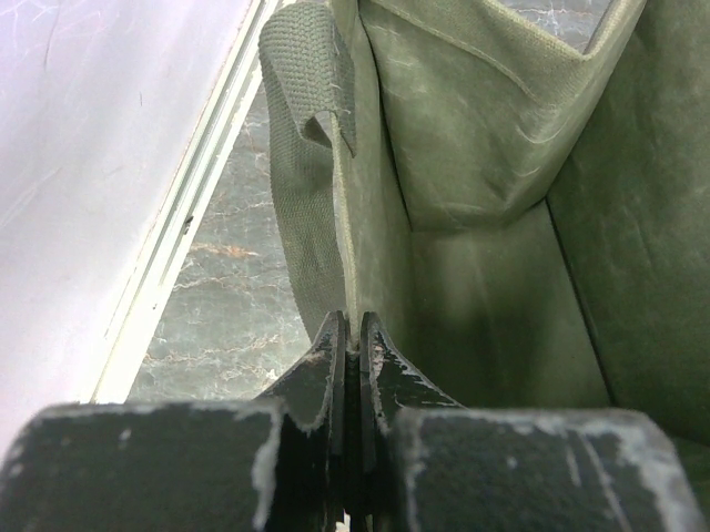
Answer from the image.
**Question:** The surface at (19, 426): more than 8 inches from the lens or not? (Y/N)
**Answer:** Y

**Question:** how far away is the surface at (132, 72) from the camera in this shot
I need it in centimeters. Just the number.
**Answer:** 38.0

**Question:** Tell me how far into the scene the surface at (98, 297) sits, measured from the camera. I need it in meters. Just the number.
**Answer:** 0.430

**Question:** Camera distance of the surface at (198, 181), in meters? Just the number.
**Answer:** 0.439

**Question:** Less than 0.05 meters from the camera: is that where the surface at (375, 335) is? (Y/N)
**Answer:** N

